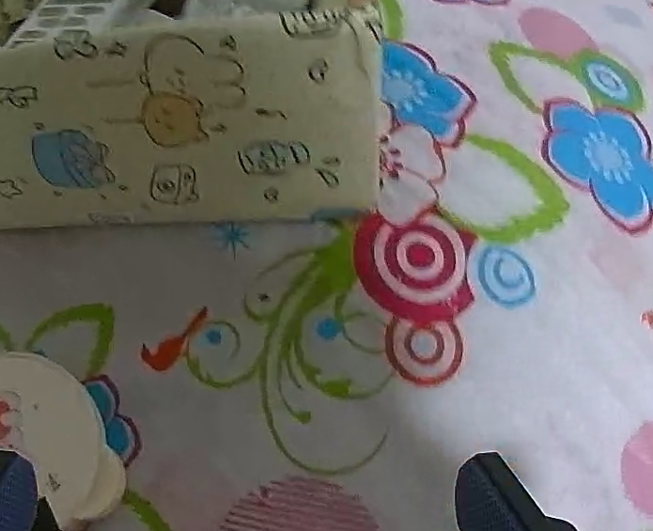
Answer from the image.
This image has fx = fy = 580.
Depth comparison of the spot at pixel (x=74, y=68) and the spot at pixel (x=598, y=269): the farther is the spot at pixel (x=598, y=269).
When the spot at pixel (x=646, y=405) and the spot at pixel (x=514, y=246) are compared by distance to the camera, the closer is the spot at pixel (x=646, y=405).
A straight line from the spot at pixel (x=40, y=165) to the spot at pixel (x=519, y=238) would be 19.2 centimeters long.
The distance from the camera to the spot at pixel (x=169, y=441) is 18.8 centimeters.
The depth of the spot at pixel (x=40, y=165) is 18.5 centimeters.
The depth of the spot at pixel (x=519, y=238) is 24.0 centimeters.
